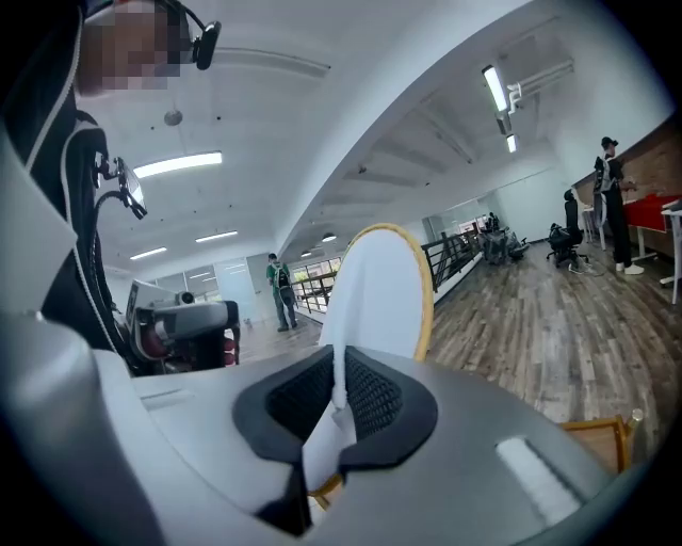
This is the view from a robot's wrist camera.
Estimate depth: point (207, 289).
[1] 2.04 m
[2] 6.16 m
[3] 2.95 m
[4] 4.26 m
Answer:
[4]
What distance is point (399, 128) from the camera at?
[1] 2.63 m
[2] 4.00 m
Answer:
[1]
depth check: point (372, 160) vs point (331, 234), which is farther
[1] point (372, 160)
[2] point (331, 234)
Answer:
[2]
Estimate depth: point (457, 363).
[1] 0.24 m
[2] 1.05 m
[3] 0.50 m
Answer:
[2]
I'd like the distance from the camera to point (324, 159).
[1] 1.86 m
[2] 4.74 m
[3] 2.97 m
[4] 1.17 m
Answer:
[1]
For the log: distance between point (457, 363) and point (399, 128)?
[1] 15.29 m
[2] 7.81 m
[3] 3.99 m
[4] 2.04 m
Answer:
[3]
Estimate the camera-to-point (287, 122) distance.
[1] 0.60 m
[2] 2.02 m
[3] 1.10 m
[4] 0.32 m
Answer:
[2]
